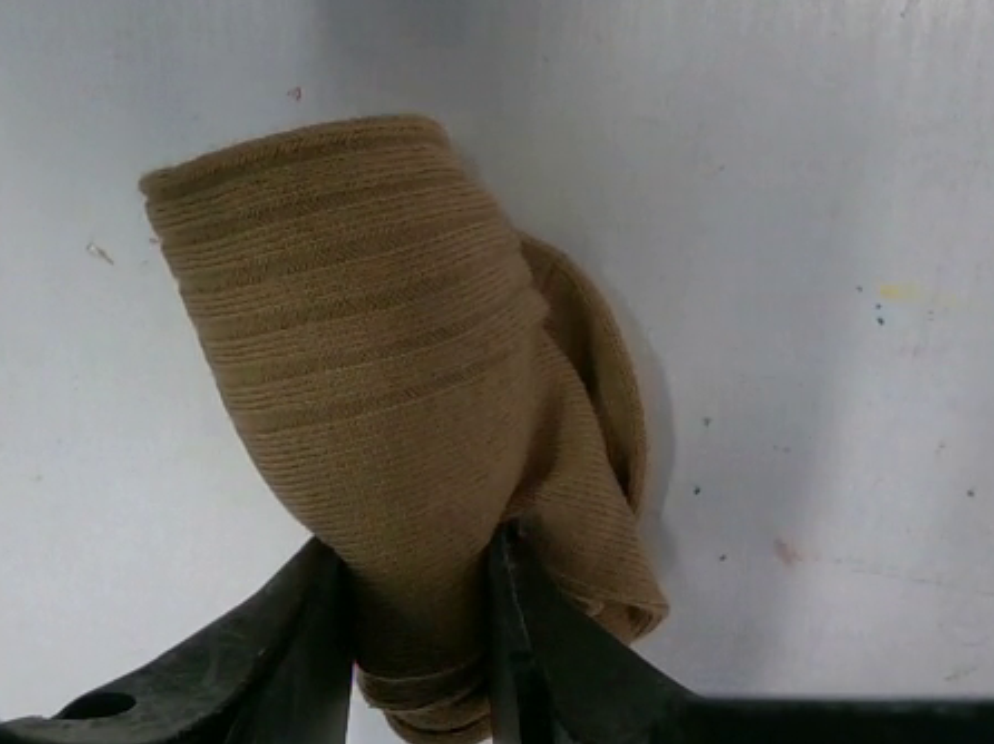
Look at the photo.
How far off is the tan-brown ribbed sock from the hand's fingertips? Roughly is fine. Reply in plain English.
Around 43 mm to the tan-brown ribbed sock.
